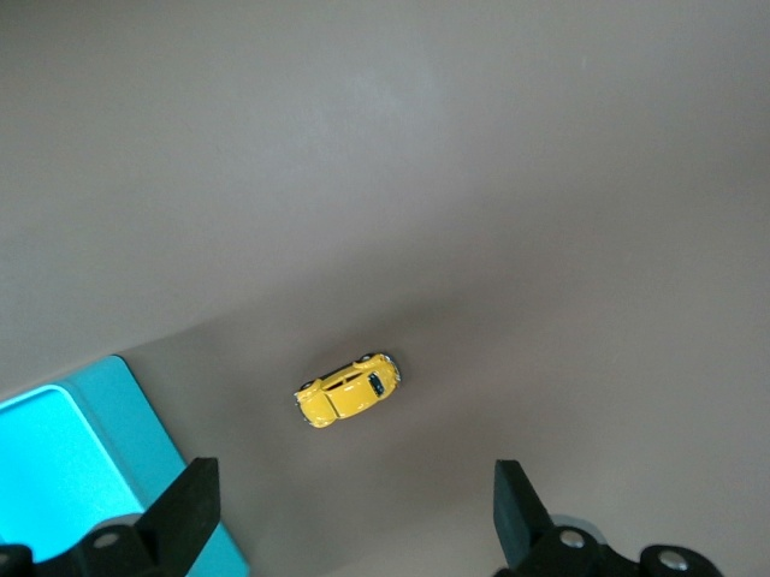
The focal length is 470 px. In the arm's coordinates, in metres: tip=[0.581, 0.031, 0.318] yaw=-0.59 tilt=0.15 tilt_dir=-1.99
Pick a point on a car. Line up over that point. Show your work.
Car: pixel (343, 393)
Going straight down, the gripper lands at: (370, 279)
Error right in the picture ≈ -0.028 m
Error up in the picture ≈ -0.100 m
Picture right, in the arm's axes = (cos(yaw), sin(yaw)) = (cos(-0.59), sin(-0.59)) = (0.831, -0.556)
Picture up, in the arm's axes = (-sin(yaw), cos(yaw)) = (0.556, 0.831)
Move = error right · picture right + error up · picture up = -0.028 · (0.831, -0.556) + (-0.100) · (0.556, 0.831) = (-0.079, -0.068) m
Target = tip + move = (0.581, 0.031) + (-0.079, -0.068) = (0.502, -0.037) m
Length of the move = √((-0.079)² + (-0.068)²) = 0.104 m
Already lined up (within 0.02 m)? 0.104 ≥ 0.02, so no
